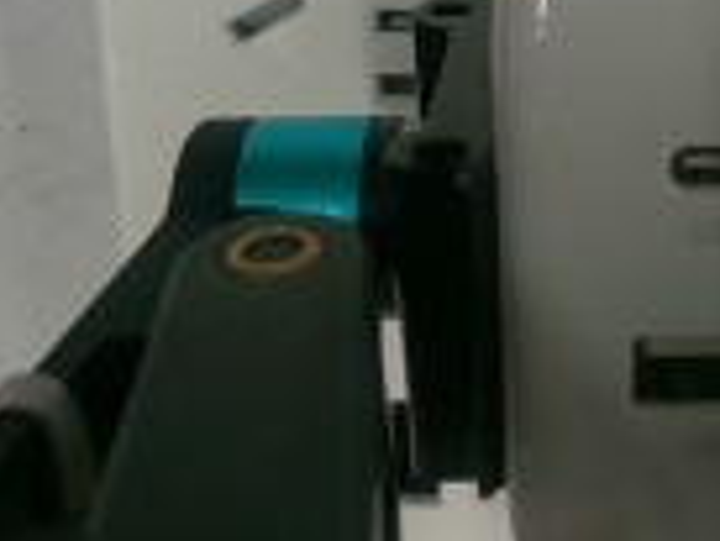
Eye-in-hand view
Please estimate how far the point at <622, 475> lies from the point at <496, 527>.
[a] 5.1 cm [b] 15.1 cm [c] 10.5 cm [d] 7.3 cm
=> a
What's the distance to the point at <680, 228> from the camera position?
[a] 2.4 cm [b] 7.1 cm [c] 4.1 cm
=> b
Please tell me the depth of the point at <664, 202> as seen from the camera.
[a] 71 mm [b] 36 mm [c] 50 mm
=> a
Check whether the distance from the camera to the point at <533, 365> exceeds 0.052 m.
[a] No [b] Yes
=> b
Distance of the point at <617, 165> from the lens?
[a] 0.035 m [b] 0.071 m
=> b
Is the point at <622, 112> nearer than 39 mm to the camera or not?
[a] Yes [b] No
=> b
